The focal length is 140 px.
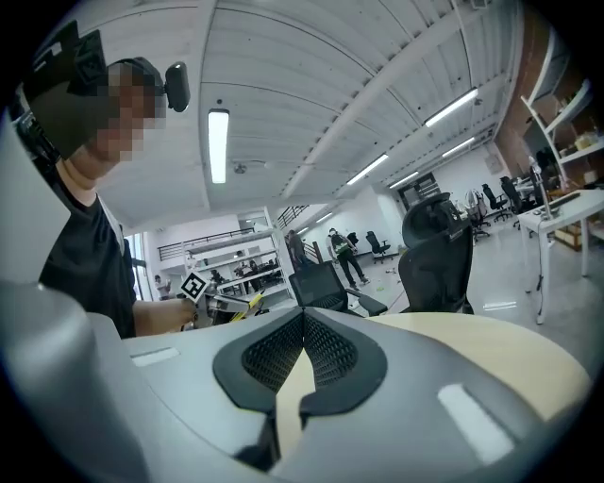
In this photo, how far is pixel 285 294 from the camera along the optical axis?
351.0 centimetres

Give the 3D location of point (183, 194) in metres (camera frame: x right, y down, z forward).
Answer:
(-2.319, -0.850, 2.183)

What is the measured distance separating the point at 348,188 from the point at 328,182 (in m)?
0.824

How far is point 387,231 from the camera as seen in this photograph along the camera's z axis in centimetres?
443.9

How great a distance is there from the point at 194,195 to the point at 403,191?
262.96 inches

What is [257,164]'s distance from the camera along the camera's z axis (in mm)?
2304

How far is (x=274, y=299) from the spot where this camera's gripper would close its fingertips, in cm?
358.8

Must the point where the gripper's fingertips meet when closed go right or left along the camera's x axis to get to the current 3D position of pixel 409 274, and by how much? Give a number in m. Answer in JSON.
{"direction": "right", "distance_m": 0.379}

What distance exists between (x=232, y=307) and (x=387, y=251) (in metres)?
5.390

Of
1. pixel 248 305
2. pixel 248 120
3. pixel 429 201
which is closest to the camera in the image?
pixel 248 305

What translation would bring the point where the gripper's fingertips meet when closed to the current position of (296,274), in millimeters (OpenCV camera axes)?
(-62, 305, 1261)

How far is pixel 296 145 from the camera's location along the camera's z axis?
2155 millimetres

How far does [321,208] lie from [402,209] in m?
3.364

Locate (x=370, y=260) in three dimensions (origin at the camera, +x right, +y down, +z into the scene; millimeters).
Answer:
(2515, 835, 5021)

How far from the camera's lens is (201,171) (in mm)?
1667

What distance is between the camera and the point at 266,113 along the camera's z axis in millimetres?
1388

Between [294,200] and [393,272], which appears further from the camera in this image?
[294,200]

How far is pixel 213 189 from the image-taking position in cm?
246.1

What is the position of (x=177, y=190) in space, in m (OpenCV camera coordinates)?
(-2.280, -0.883, 1.989)

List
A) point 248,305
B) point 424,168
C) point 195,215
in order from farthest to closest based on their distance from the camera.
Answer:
1. point 424,168
2. point 195,215
3. point 248,305

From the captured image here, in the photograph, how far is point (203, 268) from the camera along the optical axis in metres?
2.239

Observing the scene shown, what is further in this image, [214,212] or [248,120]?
[214,212]

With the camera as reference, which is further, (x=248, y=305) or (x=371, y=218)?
(x=371, y=218)

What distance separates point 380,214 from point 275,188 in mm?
3565

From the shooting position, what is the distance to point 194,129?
1.055 meters

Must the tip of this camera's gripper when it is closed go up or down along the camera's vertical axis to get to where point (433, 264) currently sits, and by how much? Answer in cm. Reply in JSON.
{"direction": "down", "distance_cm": 3.9}

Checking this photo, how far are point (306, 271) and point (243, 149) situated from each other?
1.983 meters
